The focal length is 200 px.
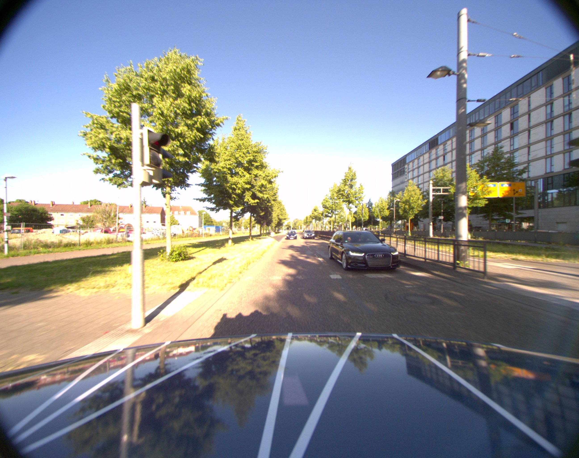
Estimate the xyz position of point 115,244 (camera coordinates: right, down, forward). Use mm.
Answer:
(-16823, 1248, 19498)

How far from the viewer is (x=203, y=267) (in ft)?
29.6

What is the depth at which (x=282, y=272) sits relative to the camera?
785cm

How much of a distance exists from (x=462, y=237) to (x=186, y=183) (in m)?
13.4

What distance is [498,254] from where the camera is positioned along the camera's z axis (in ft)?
34.6

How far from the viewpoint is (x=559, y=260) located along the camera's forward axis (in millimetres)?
8396

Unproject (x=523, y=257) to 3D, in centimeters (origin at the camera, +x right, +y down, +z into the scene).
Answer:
(1094, 121, 957)

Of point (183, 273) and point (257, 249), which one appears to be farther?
point (257, 249)

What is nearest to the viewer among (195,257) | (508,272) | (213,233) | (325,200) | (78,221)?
(508,272)

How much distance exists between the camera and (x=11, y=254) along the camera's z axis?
11774mm

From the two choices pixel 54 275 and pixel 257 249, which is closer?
pixel 54 275

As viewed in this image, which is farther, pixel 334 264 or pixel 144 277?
pixel 334 264

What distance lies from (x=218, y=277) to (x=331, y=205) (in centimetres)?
2365

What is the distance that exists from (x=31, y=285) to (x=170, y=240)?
72.9 feet

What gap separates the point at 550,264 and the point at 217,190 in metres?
19.0

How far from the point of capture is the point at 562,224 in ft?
104

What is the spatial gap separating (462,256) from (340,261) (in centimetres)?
399

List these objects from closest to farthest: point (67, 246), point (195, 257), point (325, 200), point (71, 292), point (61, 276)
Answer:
1. point (71, 292)
2. point (61, 276)
3. point (195, 257)
4. point (67, 246)
5. point (325, 200)

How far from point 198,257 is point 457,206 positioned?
44.0 feet

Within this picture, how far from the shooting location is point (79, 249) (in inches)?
600

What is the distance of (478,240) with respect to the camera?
60.6ft

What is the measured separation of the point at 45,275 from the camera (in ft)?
24.3

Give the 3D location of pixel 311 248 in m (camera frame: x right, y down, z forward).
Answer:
(1.81, 1.44, 17.51)
